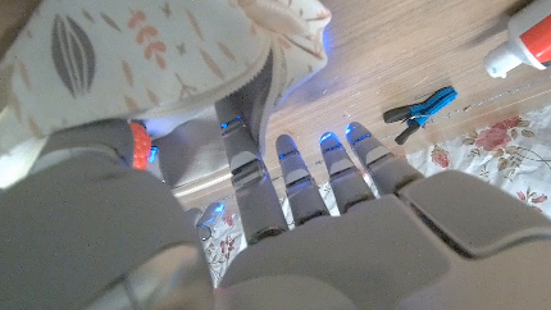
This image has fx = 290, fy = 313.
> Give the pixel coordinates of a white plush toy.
No white plush toy in view, so I can't say.
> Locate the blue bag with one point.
There isn't a blue bag in this view.
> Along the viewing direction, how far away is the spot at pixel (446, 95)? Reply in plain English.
I'd estimate 271 mm.
